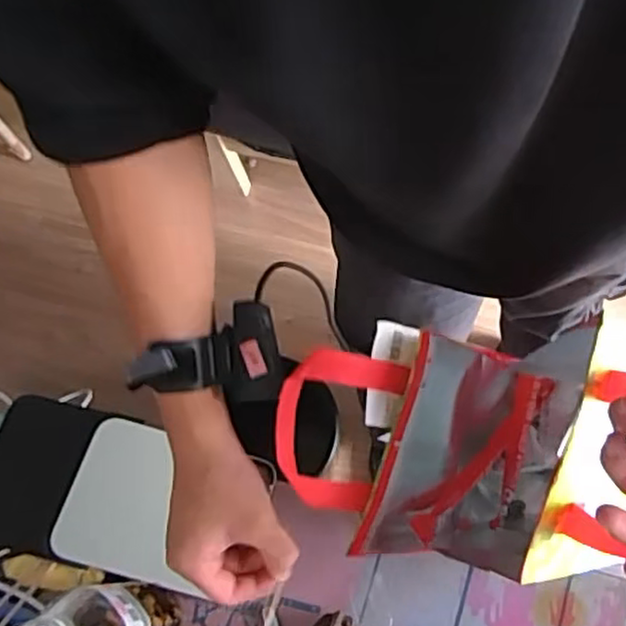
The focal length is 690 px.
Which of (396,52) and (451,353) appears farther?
(451,353)

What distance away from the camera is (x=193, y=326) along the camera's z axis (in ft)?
1.587

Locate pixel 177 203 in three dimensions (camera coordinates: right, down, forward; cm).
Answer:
(-8.4, -6.8, 46.8)

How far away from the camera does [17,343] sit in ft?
5.454

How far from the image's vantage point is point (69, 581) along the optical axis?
2.252ft

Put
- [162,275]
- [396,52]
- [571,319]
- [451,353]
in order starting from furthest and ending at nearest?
1. [571,319]
2. [451,353]
3. [162,275]
4. [396,52]

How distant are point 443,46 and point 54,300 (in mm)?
1558

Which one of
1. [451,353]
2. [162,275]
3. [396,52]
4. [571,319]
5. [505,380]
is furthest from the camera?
[571,319]

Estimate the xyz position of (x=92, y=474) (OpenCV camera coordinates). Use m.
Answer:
(-0.221, 0.167, 0.722)

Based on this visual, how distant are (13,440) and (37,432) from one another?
0.028 m

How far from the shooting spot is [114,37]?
0.312 meters

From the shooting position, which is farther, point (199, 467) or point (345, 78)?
point (199, 467)

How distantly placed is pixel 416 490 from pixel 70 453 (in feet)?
1.182

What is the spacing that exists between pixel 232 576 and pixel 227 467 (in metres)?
0.083

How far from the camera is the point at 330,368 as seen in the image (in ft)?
1.610

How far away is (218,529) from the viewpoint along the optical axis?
471 millimetres

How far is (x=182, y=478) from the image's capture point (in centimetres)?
49.5

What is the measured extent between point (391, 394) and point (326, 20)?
298 millimetres

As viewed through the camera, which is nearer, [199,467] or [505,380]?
[199,467]

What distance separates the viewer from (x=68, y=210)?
177.5cm

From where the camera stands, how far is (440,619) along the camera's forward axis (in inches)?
24.76

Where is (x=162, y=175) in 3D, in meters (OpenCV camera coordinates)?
(-0.091, -0.083, 0.456)

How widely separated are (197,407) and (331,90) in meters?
0.251
